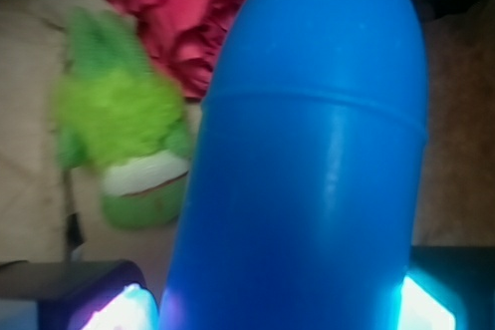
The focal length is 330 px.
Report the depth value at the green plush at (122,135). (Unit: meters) I'd say 0.106 m.
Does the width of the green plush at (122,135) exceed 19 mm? yes
